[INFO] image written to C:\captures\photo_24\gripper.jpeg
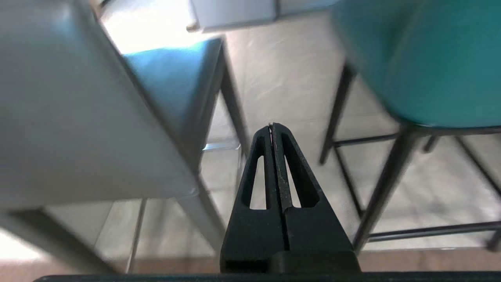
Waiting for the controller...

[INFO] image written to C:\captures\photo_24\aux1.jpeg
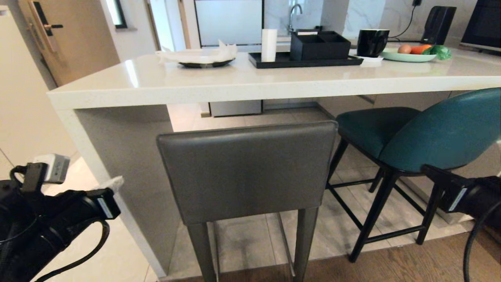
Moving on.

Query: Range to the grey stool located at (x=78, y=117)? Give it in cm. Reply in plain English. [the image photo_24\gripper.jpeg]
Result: The distance between the lens and the grey stool located at (x=78, y=117) is 24.8 cm.
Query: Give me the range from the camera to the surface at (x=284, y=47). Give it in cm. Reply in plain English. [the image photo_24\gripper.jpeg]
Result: The depth of the surface at (x=284, y=47) is 158.8 cm.
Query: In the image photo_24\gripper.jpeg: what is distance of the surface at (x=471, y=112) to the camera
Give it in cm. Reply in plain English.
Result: Looking through the camera, the surface at (x=471, y=112) is about 30.4 cm away.
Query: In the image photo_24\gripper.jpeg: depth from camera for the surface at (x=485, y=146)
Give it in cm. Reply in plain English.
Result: The estimated depth of the surface at (x=485, y=146) from the camera is 92.2 cm.
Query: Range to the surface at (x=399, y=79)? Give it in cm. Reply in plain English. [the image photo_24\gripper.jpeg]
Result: The surface at (x=399, y=79) appears at a camera distance of 33.4 cm.
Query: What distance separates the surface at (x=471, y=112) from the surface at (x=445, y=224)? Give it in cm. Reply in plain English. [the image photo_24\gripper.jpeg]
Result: Measured point to point, the surface at (x=471, y=112) and the surface at (x=445, y=224) are 63.5 cm apart.
